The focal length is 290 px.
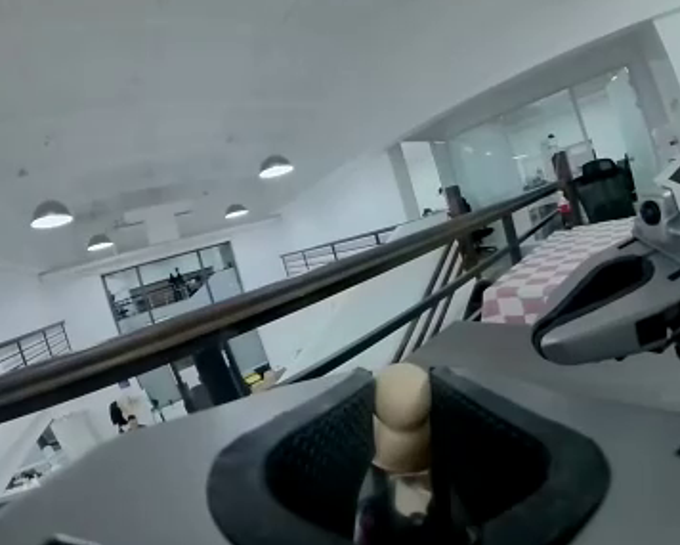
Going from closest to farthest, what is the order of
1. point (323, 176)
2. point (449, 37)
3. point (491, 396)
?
point (491, 396) < point (449, 37) < point (323, 176)

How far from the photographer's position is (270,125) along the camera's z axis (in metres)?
4.537

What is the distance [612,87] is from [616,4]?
2042 mm

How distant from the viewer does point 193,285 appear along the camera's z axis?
244.43 inches

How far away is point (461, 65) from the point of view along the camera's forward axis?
2.510m

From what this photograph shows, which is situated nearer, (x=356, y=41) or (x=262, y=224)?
(x=356, y=41)

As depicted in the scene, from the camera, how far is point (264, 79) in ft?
11.103

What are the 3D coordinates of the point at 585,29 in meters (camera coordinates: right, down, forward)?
(2.163, -2.166, 1.443)

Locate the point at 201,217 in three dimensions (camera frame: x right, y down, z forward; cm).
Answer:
(-298.4, -110.2, 598.4)

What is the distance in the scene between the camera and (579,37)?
1.523m

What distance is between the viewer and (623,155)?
2824 millimetres

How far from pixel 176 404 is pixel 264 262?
163.53 inches

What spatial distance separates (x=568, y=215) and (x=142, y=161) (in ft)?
18.937

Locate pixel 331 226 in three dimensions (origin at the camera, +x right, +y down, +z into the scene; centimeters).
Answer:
(-17.2, -84.7, 537.6)

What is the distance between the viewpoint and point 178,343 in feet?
1.754

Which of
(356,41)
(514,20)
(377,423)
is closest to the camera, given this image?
(377,423)

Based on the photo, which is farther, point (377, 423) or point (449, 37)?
point (449, 37)

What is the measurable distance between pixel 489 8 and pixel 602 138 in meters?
2.792

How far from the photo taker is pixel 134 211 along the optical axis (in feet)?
17.131

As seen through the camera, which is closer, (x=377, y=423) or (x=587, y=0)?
(x=377, y=423)

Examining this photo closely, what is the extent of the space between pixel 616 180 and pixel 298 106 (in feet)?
14.570

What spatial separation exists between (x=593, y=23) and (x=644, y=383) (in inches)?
124.09

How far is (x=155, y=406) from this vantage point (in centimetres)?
638.2
